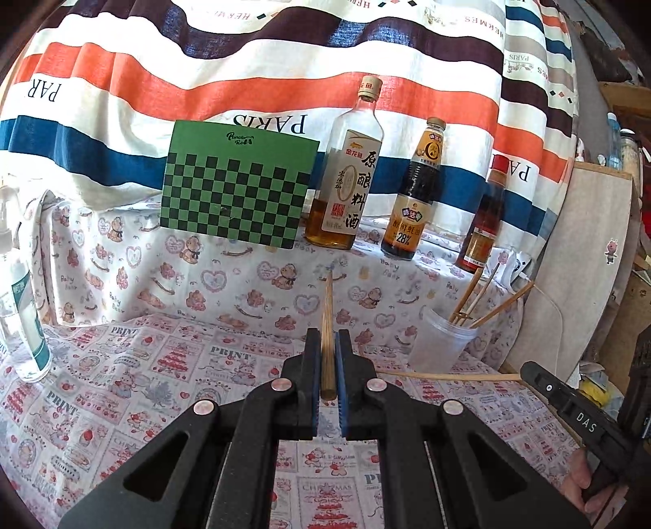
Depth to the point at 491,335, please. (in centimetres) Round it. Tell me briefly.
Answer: Around 43 centimeters.
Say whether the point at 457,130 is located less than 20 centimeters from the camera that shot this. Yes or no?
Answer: No
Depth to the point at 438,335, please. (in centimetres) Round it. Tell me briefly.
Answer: Around 33 centimeters.
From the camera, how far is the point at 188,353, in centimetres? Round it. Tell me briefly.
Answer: The depth is 27 centimeters.
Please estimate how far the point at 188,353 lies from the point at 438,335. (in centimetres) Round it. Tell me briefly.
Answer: That's roughly 34 centimeters.
